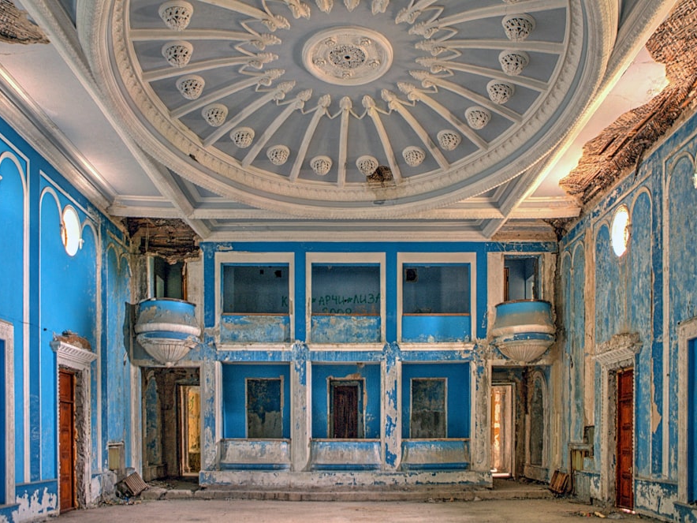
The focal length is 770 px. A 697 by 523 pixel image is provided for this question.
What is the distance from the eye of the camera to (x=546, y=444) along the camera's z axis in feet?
55.7

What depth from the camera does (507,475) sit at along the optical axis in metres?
20.5

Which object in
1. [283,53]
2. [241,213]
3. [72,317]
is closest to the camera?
[283,53]

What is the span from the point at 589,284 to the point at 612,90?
17.0 feet

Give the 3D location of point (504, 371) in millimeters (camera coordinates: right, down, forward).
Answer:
(4025, 2853, 20044)

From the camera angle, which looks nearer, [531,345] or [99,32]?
[99,32]

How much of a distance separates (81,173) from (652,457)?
9953mm

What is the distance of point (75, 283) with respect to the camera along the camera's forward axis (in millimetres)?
12963

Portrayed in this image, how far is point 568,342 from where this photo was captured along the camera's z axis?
51.2 feet

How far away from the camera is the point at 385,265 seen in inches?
667

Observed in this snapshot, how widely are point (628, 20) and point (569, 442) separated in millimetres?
9350

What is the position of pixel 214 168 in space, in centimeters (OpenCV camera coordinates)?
(-223, -155, 1293)

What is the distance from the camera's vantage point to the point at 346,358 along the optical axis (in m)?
16.6

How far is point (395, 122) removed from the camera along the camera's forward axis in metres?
12.2

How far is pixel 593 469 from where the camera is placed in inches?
540

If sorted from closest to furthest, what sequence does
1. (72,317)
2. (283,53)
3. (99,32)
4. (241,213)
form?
(99,32)
(283,53)
(72,317)
(241,213)

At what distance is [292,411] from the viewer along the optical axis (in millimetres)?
16418

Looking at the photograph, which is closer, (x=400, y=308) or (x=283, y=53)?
(x=283, y=53)

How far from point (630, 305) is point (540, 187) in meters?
3.15

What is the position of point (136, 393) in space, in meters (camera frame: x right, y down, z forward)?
(-4.54, 2.82, 16.60)

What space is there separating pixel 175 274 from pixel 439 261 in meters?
7.11

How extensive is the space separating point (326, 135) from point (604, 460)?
7.11 meters
